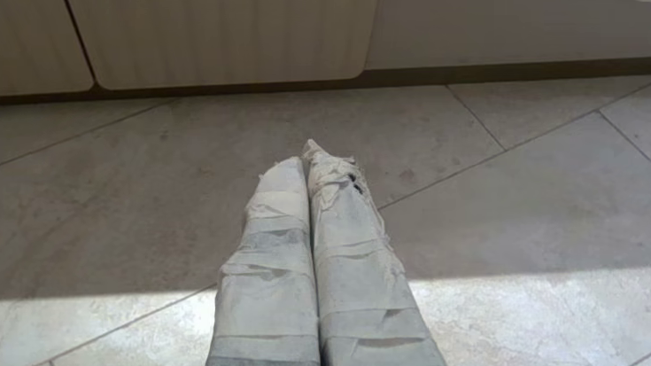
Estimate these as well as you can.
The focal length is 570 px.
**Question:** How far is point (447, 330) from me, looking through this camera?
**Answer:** 76.6 cm.

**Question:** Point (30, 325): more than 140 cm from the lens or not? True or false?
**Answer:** False.

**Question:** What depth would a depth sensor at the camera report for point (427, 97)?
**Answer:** 99.3 cm.

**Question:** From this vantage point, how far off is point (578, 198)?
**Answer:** 90.3 cm.

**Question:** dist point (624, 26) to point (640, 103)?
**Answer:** 15.4 cm.

